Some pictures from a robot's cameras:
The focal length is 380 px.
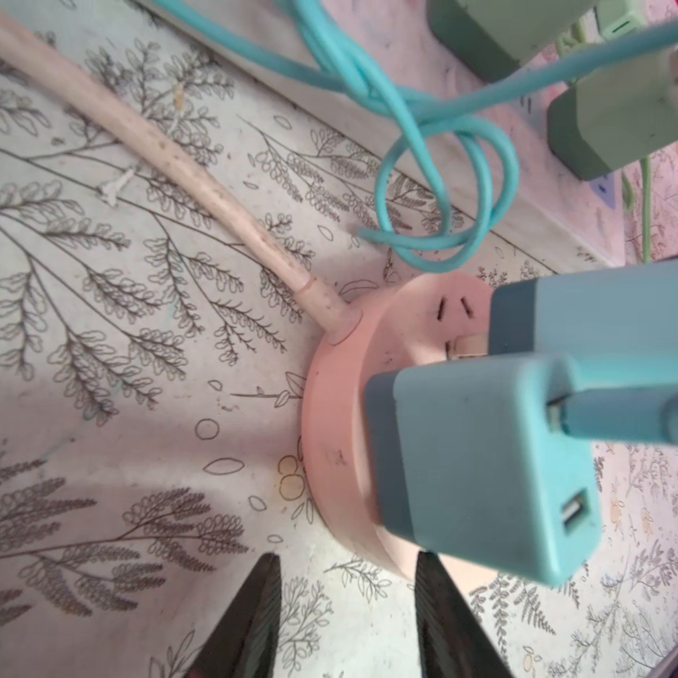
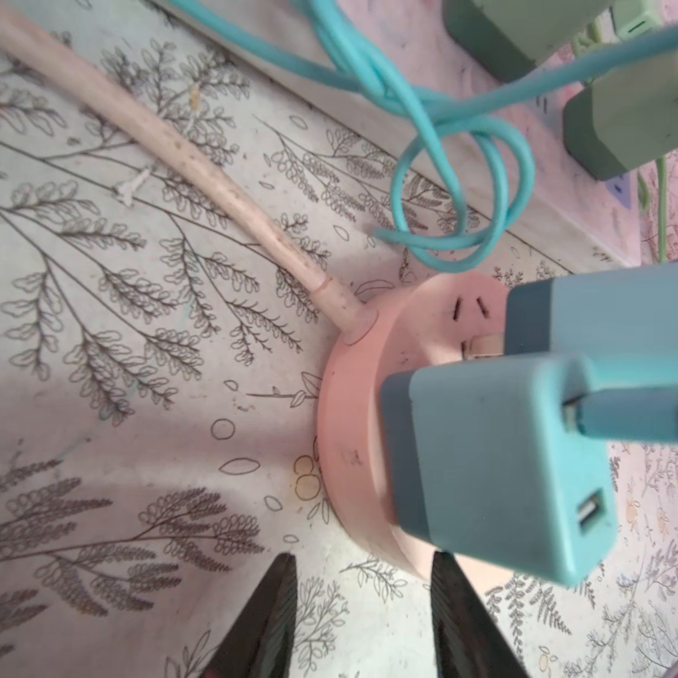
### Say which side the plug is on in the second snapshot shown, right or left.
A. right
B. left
A

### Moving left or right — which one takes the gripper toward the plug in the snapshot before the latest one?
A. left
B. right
B

